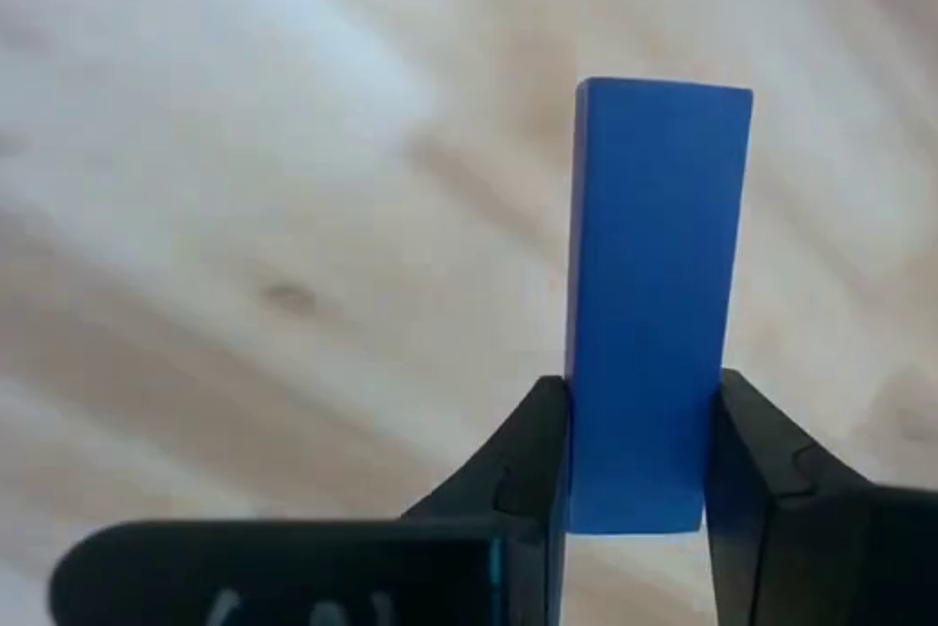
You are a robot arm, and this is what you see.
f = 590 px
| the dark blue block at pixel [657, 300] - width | 1 inch |
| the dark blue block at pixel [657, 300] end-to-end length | 3 inches |
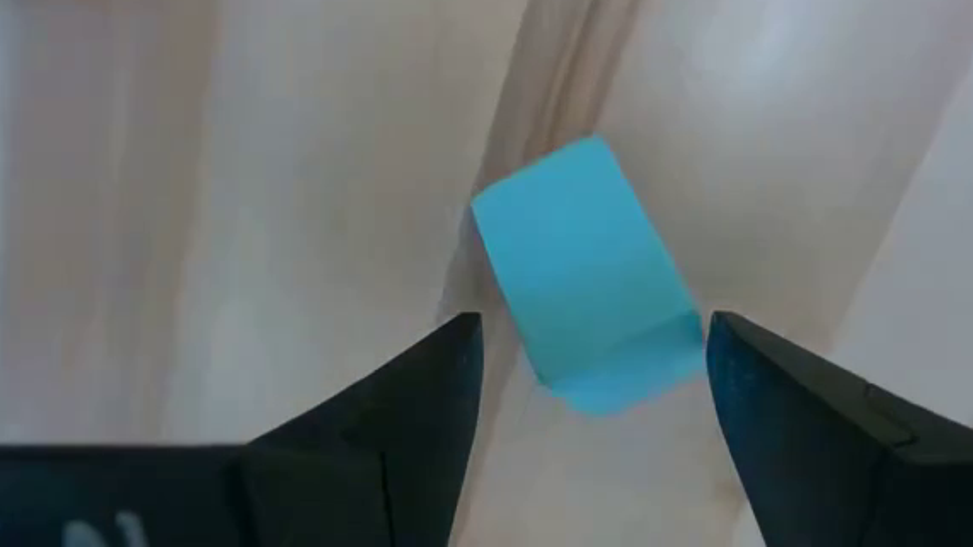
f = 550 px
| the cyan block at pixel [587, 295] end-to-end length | 2 inches |
